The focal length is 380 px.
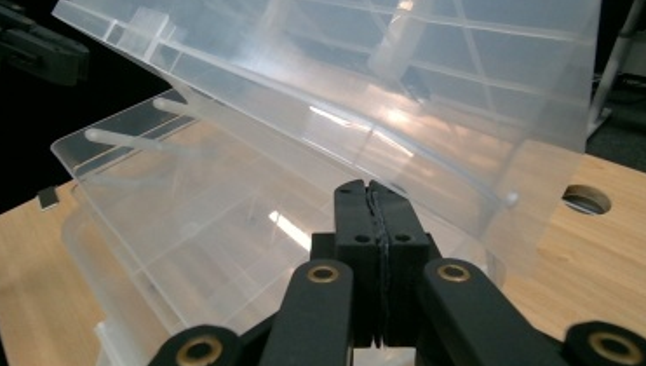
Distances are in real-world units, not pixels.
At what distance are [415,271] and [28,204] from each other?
0.62 metres

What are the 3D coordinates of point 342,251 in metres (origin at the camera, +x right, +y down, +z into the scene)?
(0.004, 0.014, 0.079)

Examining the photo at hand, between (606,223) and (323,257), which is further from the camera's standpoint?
(606,223)

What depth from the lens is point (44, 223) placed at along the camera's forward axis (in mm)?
495

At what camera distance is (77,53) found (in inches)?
10.69

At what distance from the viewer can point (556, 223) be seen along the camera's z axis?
1.271ft

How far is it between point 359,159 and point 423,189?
2.0cm

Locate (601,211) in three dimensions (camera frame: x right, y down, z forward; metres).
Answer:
(0.305, 0.031, 0.401)

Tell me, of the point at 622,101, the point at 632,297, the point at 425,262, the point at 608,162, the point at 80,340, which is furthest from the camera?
the point at 622,101

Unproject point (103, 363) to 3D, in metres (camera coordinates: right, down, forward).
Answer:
(-0.148, 0.122, 0.258)

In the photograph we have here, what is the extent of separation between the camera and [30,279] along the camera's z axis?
423mm

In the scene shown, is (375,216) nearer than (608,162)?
Yes

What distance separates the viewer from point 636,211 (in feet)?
1.27

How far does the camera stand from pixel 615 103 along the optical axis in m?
1.64

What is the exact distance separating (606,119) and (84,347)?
6.280ft

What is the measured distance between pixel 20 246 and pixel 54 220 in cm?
4.6

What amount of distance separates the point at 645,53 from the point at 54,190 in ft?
5.84

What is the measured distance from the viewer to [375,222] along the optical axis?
0.301 ft

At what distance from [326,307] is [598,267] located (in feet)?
1.26

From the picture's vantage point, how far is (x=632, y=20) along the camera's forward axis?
4.094 feet

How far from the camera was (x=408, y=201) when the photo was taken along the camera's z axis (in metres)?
0.10

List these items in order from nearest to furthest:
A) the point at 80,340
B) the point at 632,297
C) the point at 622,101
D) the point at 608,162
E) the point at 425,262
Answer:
the point at 425,262, the point at 632,297, the point at 80,340, the point at 608,162, the point at 622,101

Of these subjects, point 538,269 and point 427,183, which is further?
point 538,269
